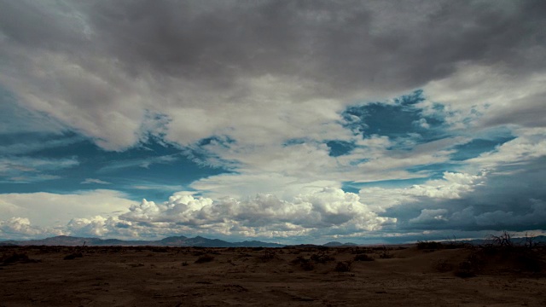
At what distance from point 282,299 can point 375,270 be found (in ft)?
27.5

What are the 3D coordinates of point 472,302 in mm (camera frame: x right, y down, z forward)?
(5706, 4264, 9281)

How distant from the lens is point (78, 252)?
1078 inches

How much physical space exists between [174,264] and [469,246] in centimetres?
1845

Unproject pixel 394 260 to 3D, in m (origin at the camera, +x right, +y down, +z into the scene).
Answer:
(7.03, 6.19, 18.73)

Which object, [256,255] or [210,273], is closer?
[210,273]

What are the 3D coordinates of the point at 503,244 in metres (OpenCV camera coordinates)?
(11.81, 4.65, 16.58)

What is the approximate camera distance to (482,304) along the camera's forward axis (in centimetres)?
892

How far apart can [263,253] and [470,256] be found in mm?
18337

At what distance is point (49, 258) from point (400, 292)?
24.4 metres

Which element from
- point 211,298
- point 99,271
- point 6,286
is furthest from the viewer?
point 99,271

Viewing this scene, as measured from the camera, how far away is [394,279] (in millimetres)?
14016

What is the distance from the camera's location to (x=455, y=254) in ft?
56.4

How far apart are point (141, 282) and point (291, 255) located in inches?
662

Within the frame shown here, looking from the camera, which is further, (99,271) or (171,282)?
(99,271)

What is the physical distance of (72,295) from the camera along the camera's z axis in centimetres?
1080

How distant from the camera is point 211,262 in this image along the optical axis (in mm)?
21891

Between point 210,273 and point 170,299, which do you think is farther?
point 210,273

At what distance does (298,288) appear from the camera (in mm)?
11945

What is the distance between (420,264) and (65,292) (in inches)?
636

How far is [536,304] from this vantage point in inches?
343

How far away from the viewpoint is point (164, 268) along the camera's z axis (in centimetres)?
1906

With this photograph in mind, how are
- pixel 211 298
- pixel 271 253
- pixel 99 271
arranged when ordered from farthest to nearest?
1. pixel 271 253
2. pixel 99 271
3. pixel 211 298
